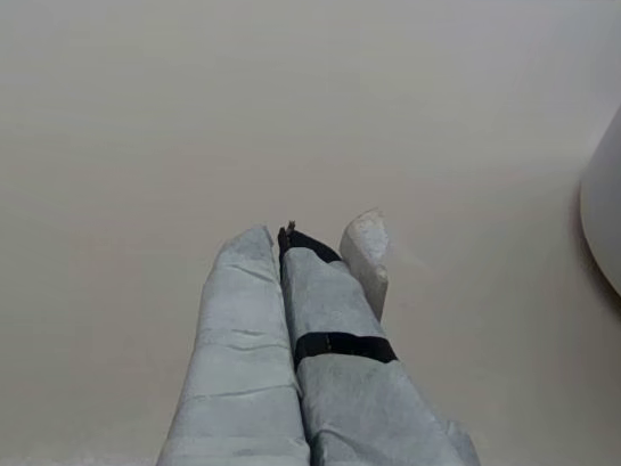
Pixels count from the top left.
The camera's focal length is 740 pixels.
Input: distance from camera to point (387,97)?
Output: Roughly 23.5cm
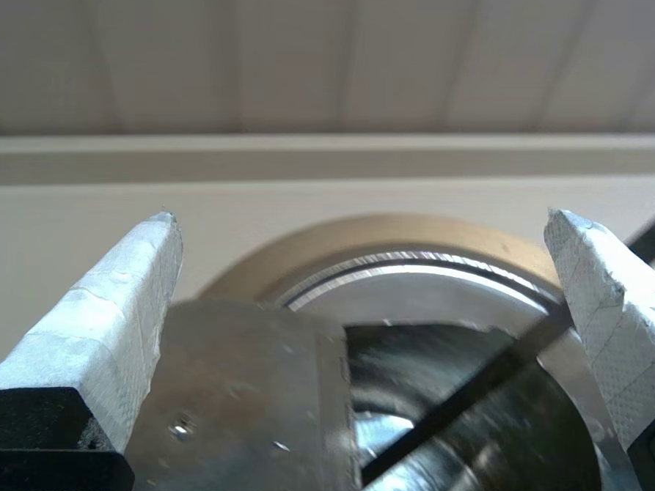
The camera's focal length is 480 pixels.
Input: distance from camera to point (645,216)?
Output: Roughly 35.5cm
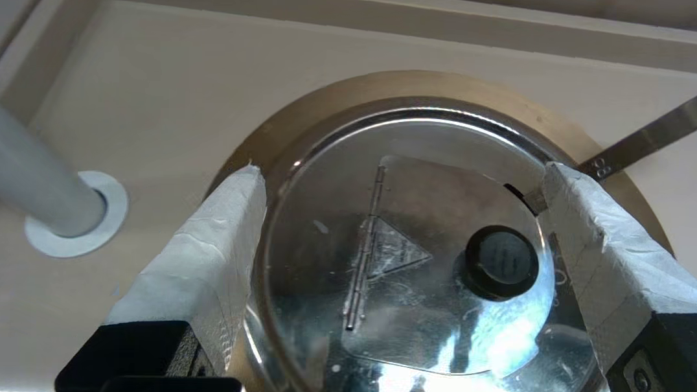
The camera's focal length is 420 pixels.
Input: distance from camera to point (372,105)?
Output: Roughly 31.9cm
